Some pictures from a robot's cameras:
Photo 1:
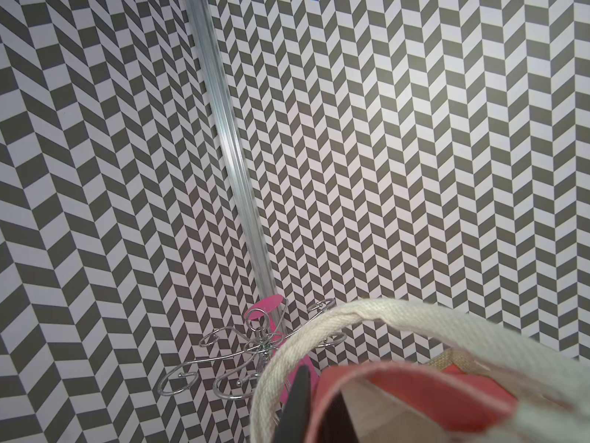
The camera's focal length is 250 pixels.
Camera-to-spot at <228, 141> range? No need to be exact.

50 cm

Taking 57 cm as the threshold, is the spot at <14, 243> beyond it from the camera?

nope

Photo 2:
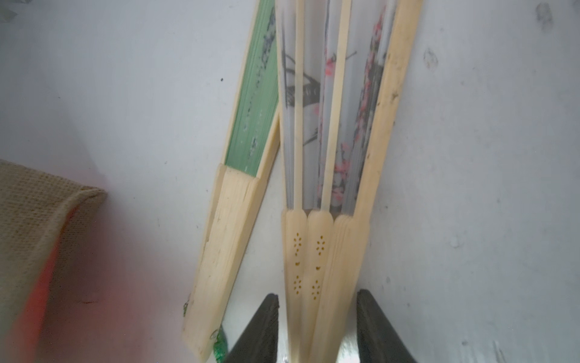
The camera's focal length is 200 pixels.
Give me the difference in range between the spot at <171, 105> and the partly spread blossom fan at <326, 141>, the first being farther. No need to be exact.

6 cm

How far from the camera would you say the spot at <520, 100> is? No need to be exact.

8 cm

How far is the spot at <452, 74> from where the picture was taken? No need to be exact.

9 cm

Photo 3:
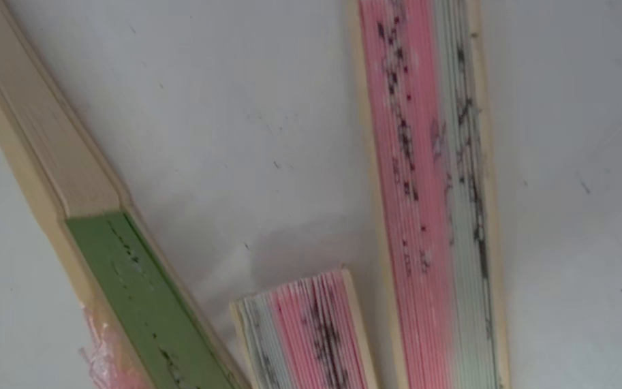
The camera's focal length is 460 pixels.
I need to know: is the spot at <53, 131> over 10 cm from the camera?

yep

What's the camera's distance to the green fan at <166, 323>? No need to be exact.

13 cm

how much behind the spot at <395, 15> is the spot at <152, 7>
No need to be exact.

2 cm

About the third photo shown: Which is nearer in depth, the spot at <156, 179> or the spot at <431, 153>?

the spot at <431, 153>

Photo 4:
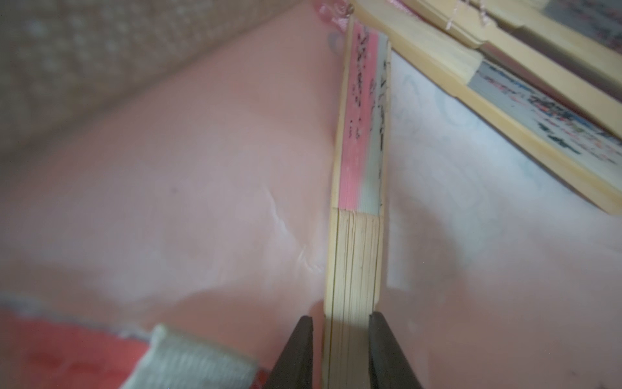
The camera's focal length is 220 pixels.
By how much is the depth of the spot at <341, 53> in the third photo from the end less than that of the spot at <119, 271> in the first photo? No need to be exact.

22 cm

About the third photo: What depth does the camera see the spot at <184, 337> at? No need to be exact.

14 cm

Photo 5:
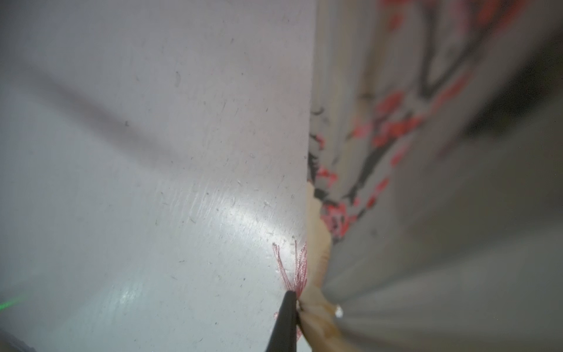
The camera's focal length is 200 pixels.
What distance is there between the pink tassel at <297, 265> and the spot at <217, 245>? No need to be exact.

6 cm

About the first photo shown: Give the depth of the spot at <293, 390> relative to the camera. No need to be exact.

7 cm

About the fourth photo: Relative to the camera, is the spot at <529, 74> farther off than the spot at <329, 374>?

yep

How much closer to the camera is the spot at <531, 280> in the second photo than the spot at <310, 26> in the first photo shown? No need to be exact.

35 cm

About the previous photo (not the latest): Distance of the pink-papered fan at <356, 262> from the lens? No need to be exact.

10 cm

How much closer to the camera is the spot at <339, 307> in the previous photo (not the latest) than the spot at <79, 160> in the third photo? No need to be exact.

5 cm

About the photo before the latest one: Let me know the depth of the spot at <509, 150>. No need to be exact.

13 cm

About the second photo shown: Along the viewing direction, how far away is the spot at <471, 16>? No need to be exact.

9 cm

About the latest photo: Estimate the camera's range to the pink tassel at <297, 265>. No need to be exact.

13 cm

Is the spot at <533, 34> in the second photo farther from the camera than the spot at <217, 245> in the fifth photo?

nope

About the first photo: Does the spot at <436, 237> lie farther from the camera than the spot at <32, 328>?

yep

